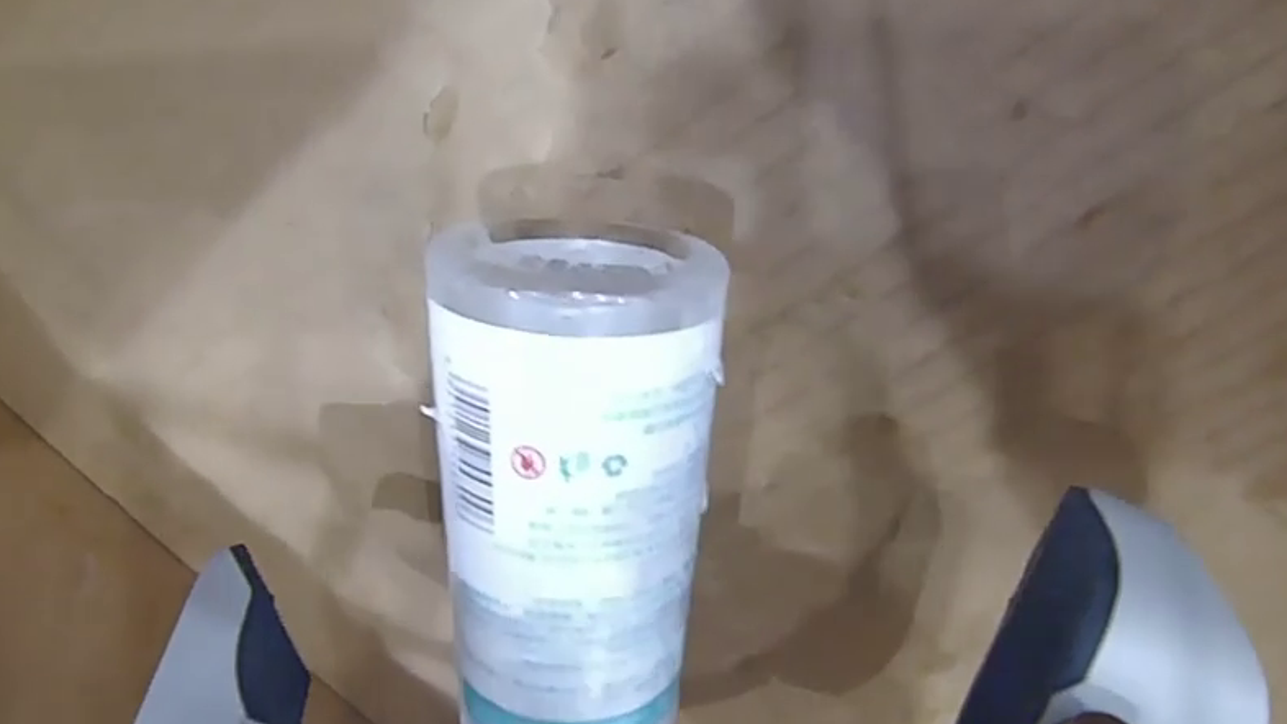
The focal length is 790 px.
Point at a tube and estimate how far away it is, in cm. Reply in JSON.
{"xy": [572, 523], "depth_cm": 10.5}
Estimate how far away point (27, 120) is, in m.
0.119
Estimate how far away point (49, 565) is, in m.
0.141
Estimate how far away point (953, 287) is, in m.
0.123
